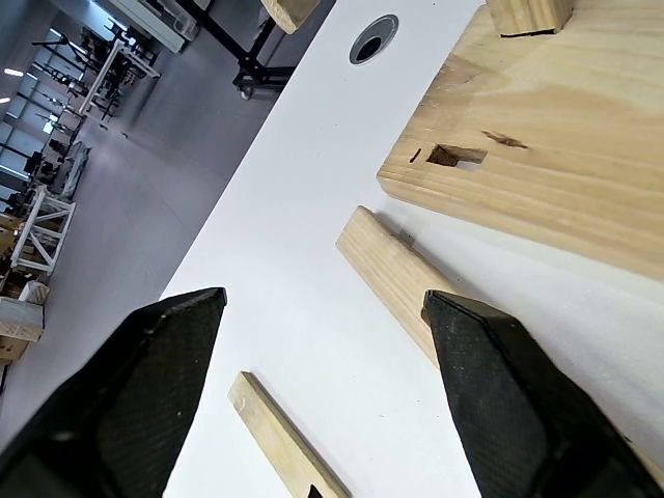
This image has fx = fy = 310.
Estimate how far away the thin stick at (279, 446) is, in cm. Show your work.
Actual span: about 2.8 cm
Opposite edges: (267, 457), (299, 432)
Span in the image = sqrt((299 - 267)^2 + (457 - 432)^2) = 41 px
Depth = focal length * actual span / span in the image = 310 * 2.8 / 41 = 21.2 cm
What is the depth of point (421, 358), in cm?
18.6
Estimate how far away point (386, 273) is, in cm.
19.8
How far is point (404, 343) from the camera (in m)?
0.195
